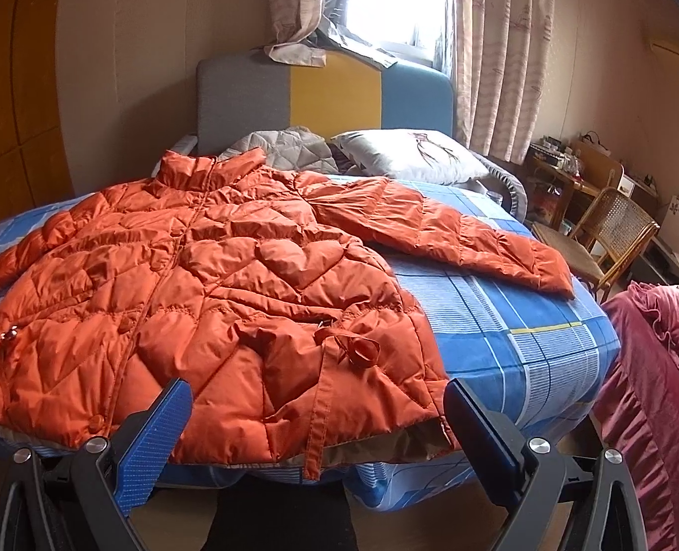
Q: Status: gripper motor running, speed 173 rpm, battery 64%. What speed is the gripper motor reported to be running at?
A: The gripper motor is reported to be running at 173 rpm.
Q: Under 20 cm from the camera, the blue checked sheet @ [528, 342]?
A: no
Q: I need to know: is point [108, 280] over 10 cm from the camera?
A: yes
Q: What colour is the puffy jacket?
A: The jacket is orange.
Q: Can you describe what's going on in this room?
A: This is a bedroom where a quilted jacket has been spread out on a bed with checked bedding. Behind it are pillows, a headboard in several colours and a bright window, while a chair and a cluttered desk stand off to the right. Two gripper jaws reach in from the bottom of the view.
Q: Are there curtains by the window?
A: Yes, there are light-coloured curtains hanging by the window.
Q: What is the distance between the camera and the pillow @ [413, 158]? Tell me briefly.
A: The estimated depth of the pillow @ [413, 158] from the camera is 89.6 cm.
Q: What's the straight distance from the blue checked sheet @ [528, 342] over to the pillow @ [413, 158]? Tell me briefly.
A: Straight-line distance, the blue checked sheet @ [528, 342] to the pillow @ [413, 158]: 74.7 cm.
